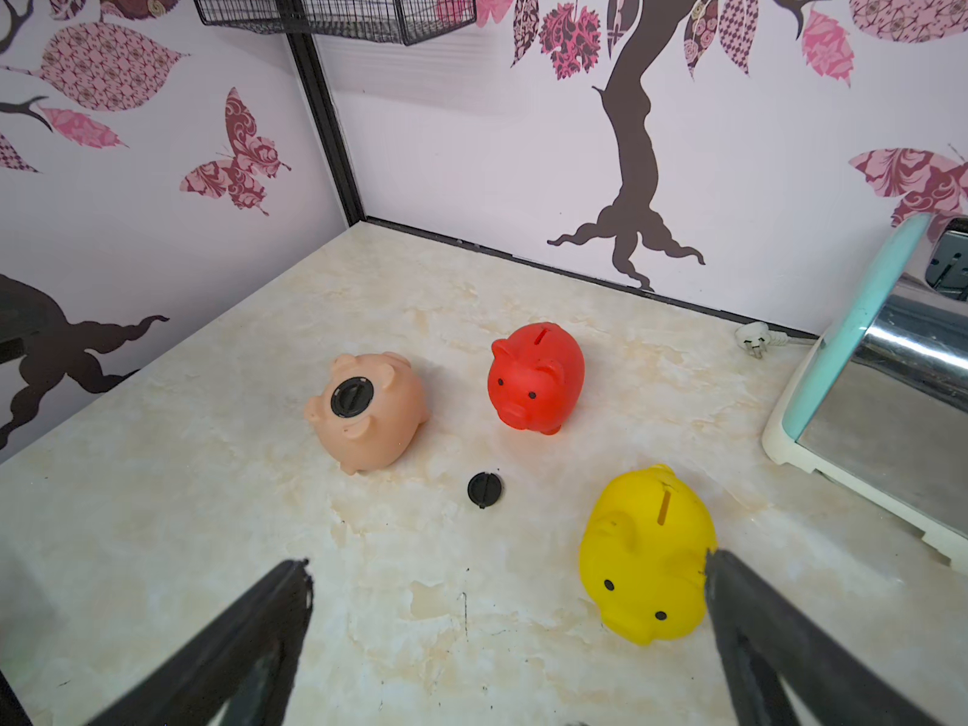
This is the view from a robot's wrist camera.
How far does the arm still need to advance before the fingertips are even with the yellow pig @ column 647, row 552 (m)? 0.135 metres in the pointing direction.
Is the yellow pig @ column 647, row 552 further left than the gripper is? No
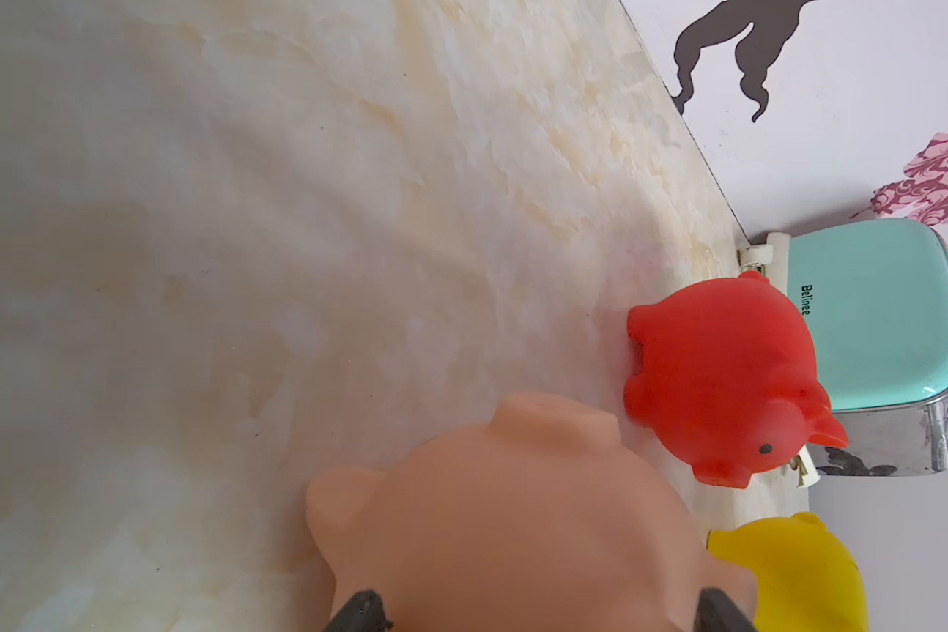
How far does the arm still need to advance before the fingertips are even with the yellow piggy bank @ column 805, row 600 (m)? 0.167 metres in the pointing direction.
Is the yellow piggy bank @ column 805, row 600 further left than the gripper is? No
